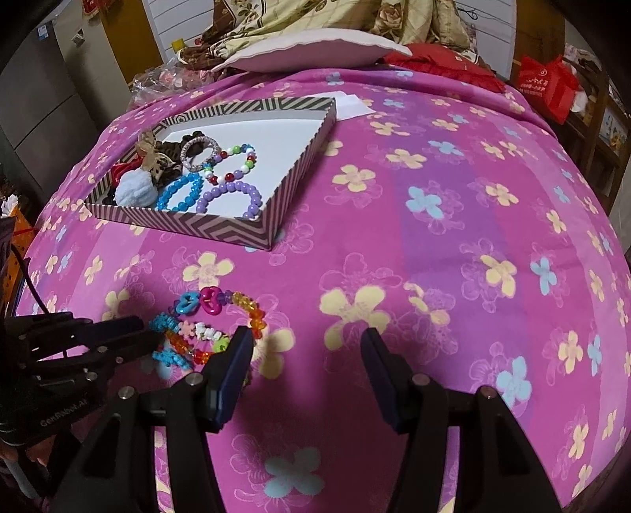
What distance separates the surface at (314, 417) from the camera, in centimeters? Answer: I'd estimate 12.1 centimeters.
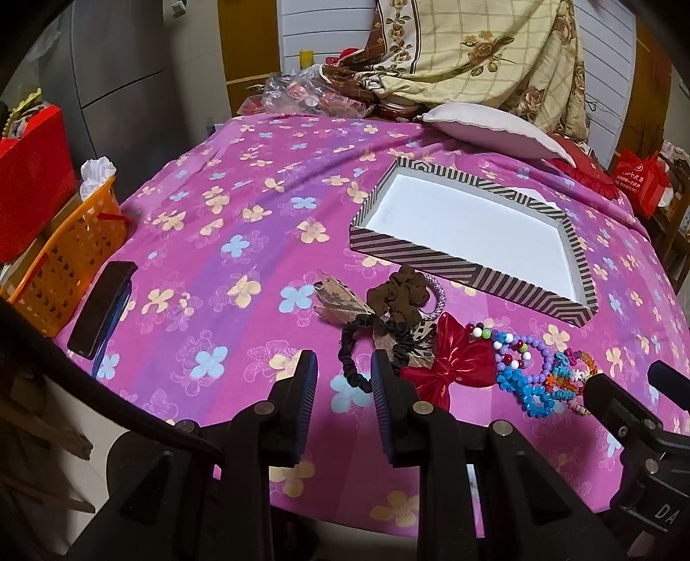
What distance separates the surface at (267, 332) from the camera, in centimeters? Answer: I'd estimate 24.8 centimeters.
